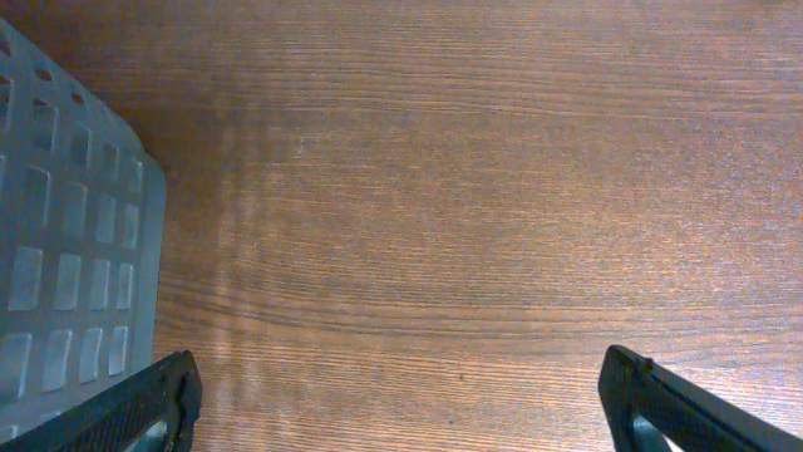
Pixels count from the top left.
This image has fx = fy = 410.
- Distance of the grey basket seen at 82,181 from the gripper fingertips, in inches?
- 8.6 in
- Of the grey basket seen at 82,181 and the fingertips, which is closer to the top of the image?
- the grey basket seen at 82,181
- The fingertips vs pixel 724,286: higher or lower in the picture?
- lower
